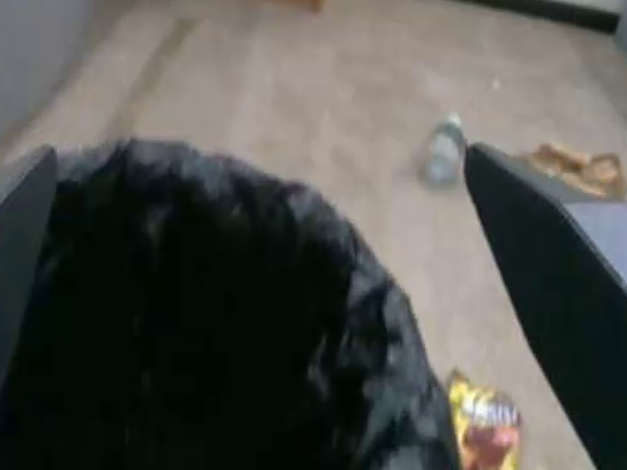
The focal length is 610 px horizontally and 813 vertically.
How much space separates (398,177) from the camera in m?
1.045

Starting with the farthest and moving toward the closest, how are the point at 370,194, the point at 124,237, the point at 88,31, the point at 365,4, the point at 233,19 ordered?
the point at 365,4 > the point at 233,19 > the point at 88,31 > the point at 370,194 > the point at 124,237

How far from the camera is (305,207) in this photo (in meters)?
0.371

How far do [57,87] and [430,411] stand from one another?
92.8cm

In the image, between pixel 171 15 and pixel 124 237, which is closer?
pixel 124 237

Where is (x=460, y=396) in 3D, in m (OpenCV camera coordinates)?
(0.151, 0.127, 0.701)

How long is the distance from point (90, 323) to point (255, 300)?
115 millimetres

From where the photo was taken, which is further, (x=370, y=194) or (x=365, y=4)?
(x=365, y=4)

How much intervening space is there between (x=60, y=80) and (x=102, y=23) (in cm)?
27.2

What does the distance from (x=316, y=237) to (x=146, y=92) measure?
0.798 m

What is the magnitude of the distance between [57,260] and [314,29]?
115.9 centimetres

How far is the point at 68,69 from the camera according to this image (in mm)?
1077

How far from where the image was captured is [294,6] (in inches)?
61.51

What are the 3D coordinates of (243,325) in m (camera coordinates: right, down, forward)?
(-0.046, 0.043, 0.397)

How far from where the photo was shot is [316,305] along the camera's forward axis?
1.201 feet

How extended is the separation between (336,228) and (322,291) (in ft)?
0.092

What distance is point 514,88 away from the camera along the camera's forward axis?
1.428 meters

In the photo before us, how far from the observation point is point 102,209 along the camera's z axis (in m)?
0.380

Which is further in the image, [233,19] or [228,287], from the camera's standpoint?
[233,19]

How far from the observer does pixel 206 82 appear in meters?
1.153

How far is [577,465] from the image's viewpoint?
27.19 inches

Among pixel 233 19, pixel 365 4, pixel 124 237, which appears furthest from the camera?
pixel 365 4

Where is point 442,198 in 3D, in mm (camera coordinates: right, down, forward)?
(197, -45, 1021)
